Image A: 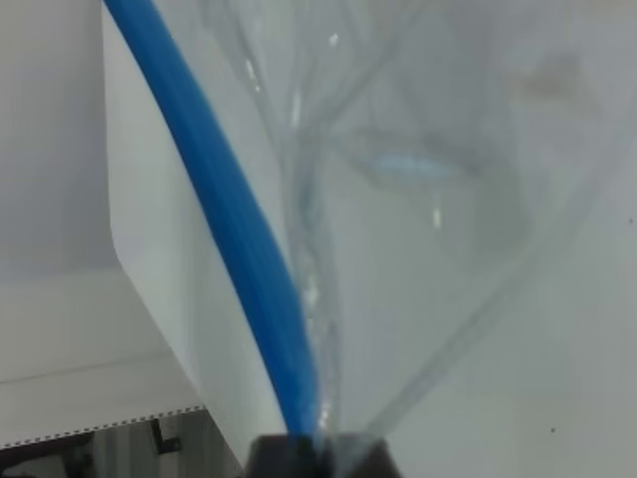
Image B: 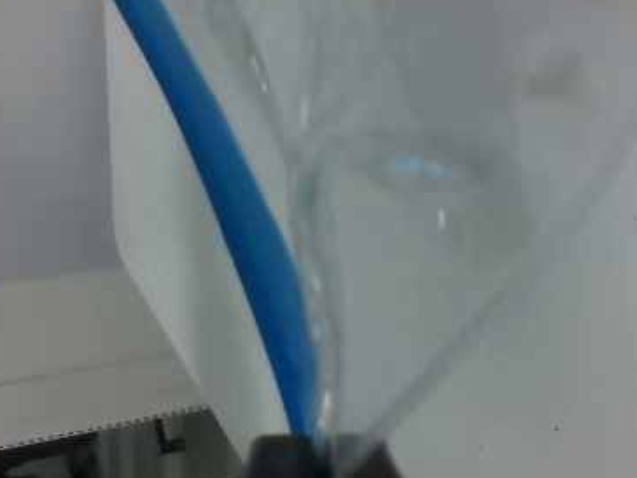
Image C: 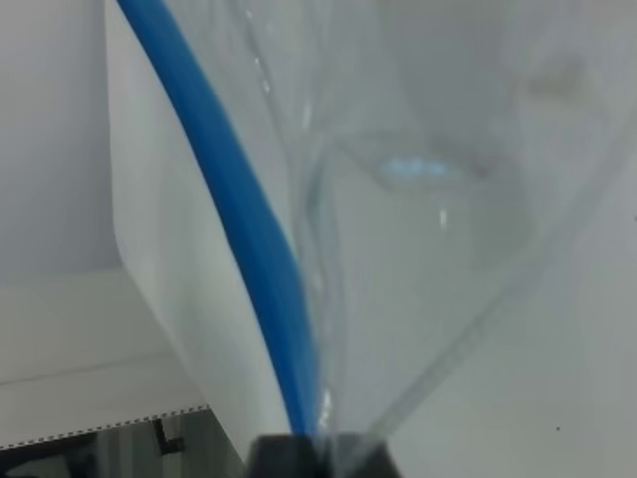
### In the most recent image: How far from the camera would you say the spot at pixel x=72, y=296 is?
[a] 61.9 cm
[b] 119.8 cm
b

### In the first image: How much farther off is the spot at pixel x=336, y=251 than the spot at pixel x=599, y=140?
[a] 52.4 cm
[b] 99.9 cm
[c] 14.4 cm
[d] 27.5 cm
c

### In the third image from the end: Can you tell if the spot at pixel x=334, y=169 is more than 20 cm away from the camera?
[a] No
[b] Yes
b

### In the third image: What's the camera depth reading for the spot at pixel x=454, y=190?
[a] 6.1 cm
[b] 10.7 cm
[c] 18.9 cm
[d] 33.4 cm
d

